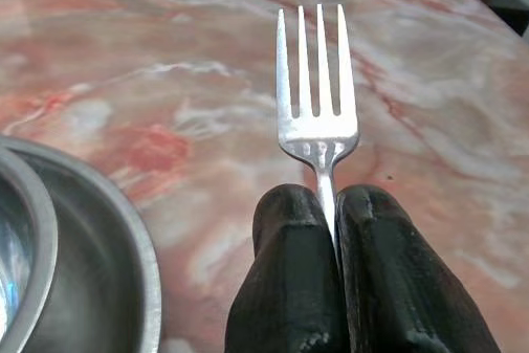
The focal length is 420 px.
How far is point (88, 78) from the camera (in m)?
0.29
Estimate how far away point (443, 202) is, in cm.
24.0
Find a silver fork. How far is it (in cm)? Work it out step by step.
Position in the image: (321, 139)
Edge pixels: (277, 125), (356, 121)
Size in the image = √((356 − 277)² + (125 − 121)²) = 79 px
Physical size ≈ 2.3 cm
Depth = focal length × physical size ÷ size in the image = 420 × 2.3 ÷ 79 = 12.2 cm
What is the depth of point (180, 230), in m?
0.20
